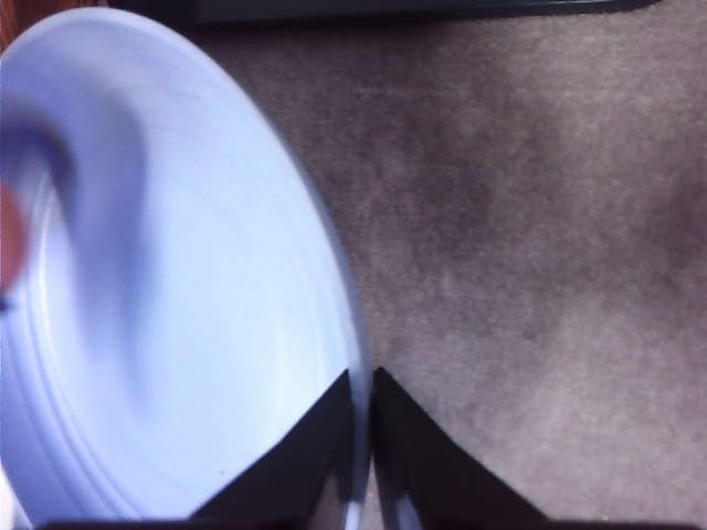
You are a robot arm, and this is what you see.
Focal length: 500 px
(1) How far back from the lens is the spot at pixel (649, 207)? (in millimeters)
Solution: about 142 mm
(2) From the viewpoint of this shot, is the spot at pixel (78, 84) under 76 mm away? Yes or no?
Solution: no
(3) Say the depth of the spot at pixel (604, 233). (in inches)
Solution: about 5.8 in
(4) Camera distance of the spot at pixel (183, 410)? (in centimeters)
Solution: about 17.8 cm
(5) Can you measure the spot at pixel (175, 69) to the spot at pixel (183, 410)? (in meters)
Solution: about 0.114 m
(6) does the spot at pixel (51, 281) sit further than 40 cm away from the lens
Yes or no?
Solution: no
